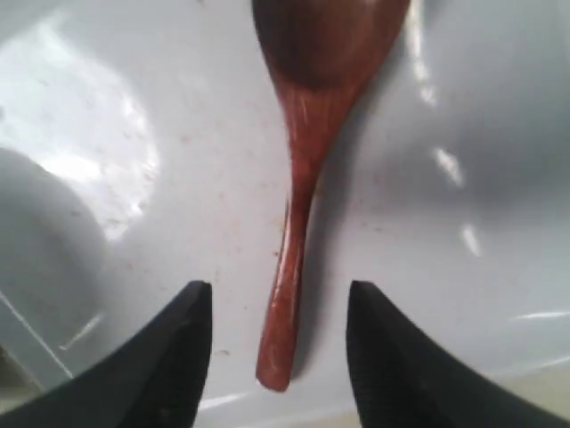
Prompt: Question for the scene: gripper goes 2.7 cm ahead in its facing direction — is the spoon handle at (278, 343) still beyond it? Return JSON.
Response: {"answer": true}

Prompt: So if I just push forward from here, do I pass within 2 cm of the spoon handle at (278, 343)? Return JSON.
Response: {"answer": false}

